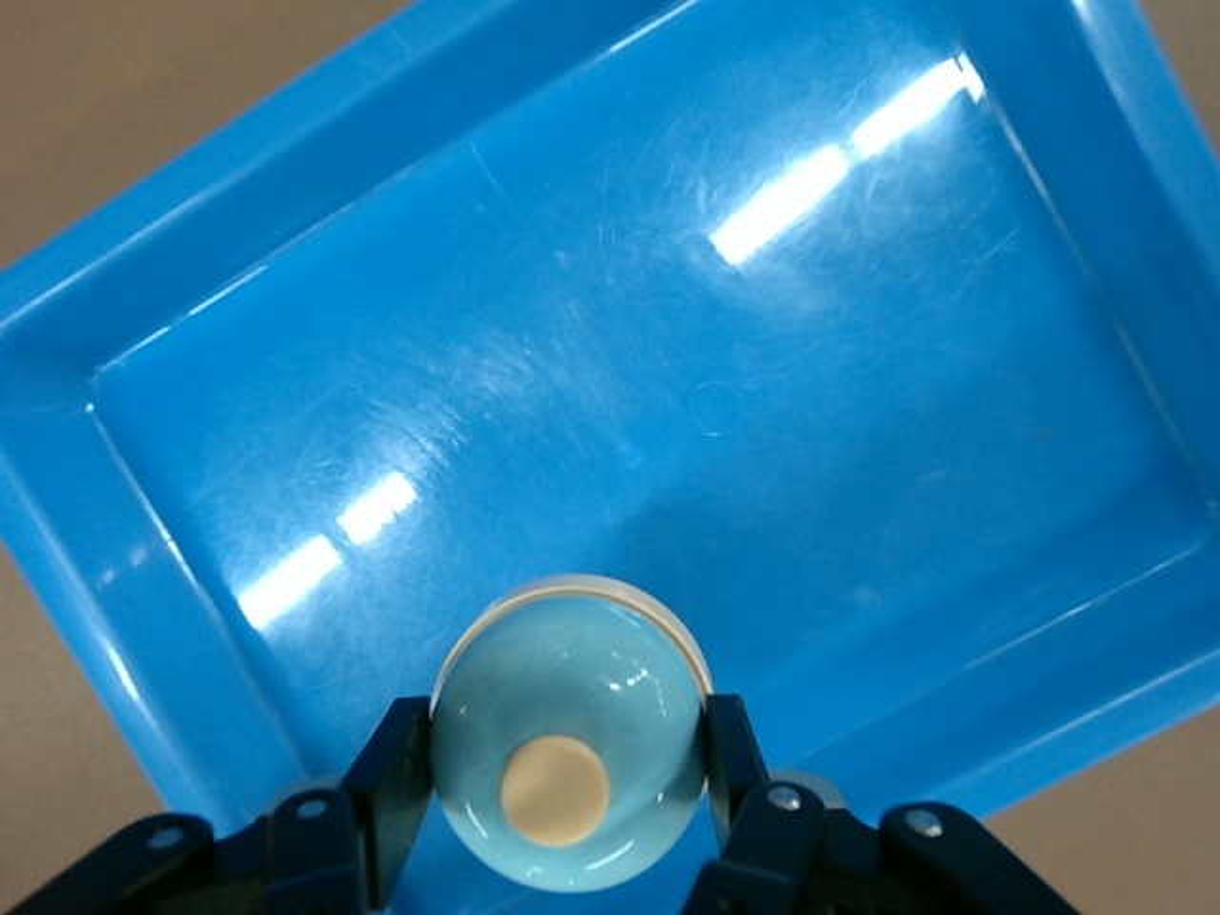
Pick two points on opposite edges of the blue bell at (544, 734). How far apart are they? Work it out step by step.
True size ~ 5.3 cm
Edges: (431, 734), (700, 734)
Size in pixels = 700 - 431 = 269 px
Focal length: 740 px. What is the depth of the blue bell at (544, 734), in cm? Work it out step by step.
Depth = focal length * true size / size in pixels = 740 * 5.3 / 269 = 14.6 cm
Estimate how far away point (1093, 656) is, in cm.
21.3
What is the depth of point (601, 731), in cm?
13.5
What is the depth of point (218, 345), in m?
0.228
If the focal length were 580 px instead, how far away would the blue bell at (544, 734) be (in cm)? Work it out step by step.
Depth = focal length * true size / size in pixels = 580 * 5.3 / 269 = 11.4 cm
